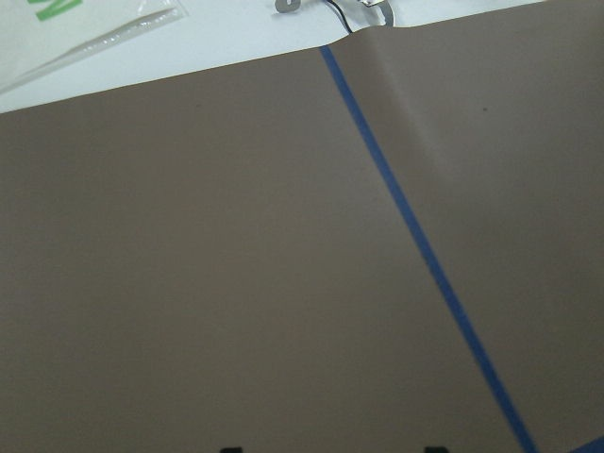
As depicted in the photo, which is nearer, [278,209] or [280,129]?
[278,209]

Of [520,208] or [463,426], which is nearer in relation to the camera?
[463,426]

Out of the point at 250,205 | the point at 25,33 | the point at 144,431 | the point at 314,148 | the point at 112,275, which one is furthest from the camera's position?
the point at 25,33

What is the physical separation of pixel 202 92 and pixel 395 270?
22.9 centimetres

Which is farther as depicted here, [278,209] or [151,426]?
[278,209]

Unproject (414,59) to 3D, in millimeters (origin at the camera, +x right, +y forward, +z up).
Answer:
(110, 430, 166)

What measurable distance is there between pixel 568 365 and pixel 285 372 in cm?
20.7

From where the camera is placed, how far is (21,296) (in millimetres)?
309

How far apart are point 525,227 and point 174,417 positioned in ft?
1.00

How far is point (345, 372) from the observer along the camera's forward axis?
12.04 inches

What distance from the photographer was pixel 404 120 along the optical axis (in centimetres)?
39.9

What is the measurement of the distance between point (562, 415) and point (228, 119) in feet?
1.12

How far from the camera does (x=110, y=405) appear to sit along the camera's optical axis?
11.27 inches

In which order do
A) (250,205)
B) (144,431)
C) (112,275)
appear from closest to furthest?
(144,431)
(112,275)
(250,205)

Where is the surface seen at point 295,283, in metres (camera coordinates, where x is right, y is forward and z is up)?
(-0.005, 0.329, -0.041)

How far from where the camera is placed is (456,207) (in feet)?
1.20

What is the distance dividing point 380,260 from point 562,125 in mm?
232

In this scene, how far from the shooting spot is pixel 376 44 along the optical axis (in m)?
0.43

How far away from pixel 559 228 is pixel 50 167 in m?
0.42

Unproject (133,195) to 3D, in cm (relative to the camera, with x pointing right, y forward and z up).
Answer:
(-13.4, 34.7, 2.6)

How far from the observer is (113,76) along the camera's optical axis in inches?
20.00

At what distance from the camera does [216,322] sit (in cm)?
31.3

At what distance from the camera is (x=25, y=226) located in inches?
13.00
